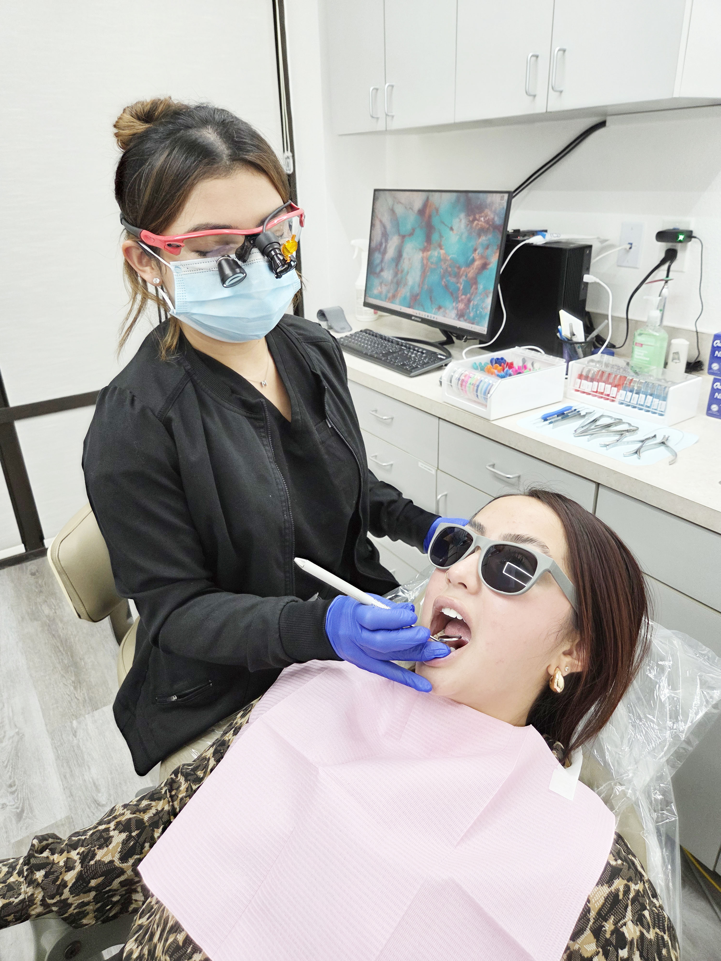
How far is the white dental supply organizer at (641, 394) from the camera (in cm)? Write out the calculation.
Opposite edges: (567, 374), (698, 405)
True size ≈ 29.9 cm
Size in pixels = sqrt((698 - 567)^2 + (405 - 374)^2) = 135 px
Focal length ≈ 640 px
Distance = focal length * true size / size in pixels = 640 * 29.9 / 135 = 141.7 cm
